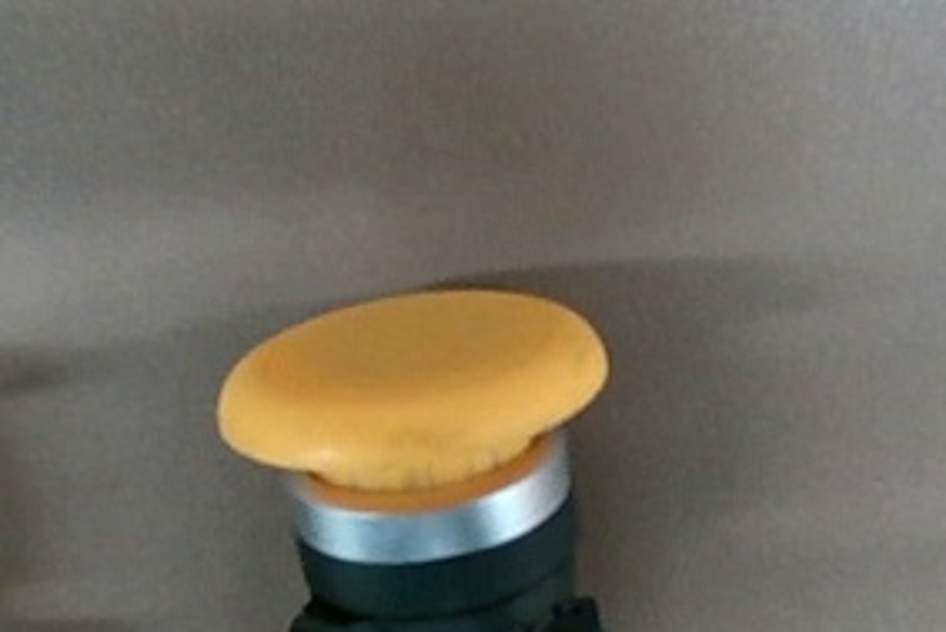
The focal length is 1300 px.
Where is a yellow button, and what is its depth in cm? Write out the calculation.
Position in the image: (409, 392)
Opposite edges: (223, 423), (602, 360)
Size in the image = √((602 − 223)² + (423 − 360)²) = 384 px
True size ≈ 4.0 cm
Distance from the camera = focal length × true size / size in the image = 1300 × 4.0 / 384 = 13.5 cm
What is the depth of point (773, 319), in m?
0.15
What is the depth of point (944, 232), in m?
0.15
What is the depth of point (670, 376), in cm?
15.7
